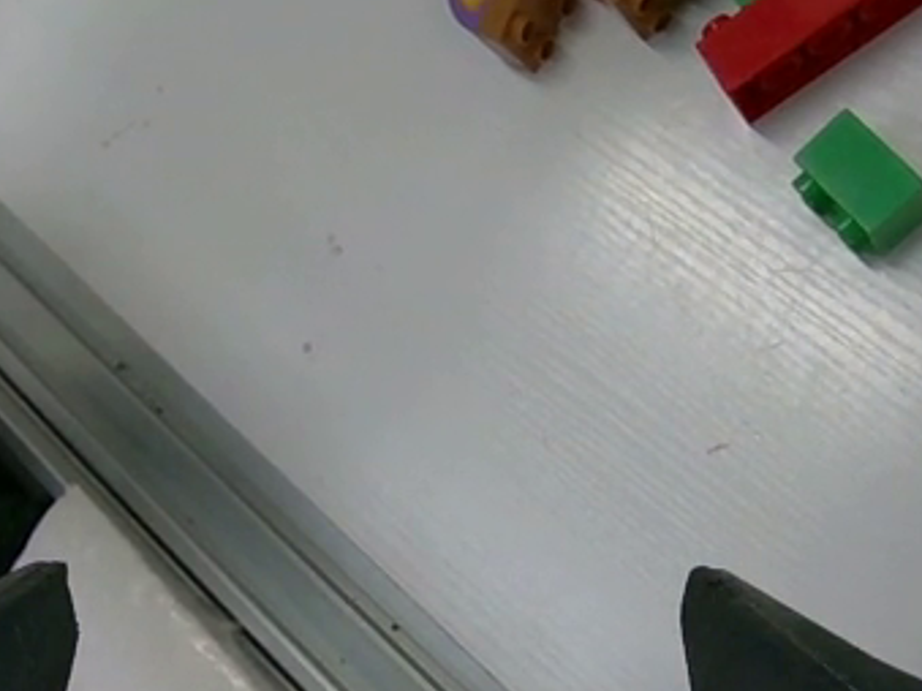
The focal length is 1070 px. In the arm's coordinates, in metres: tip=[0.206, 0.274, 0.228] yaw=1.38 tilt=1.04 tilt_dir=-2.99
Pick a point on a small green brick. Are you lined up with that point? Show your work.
Small green brick: at (860, 189)
Going straight down, the gripper lands at: (740, 564)
Offset right in the picture ≈ 0.042 m
Offset up in the picture ≈ 0.103 m
Picture right, in the arm's axes = (cos(yaw), sin(yaw)) = (cos(1.38), sin(1.38)) = (0.190, 0.982)
Picture up, in the arm's axes = (-sin(yaw), cos(yaw)) = (-0.982, 0.190)
Move = offset right * picture right + offset up * picture up = 0.042 * (0.190, 0.982) + 0.103 * (-0.982, 0.190) = (-0.093, 0.061) m
New position = tip + move = (0.206, 0.274) + (-0.093, 0.061) = (0.113, 0.335) m
Length of the move = sqrt((-0.093)^2 + 0.061^2) = 0.111 m
Lined up (within 0.02 m)? 0.111 >= 0.02, so no
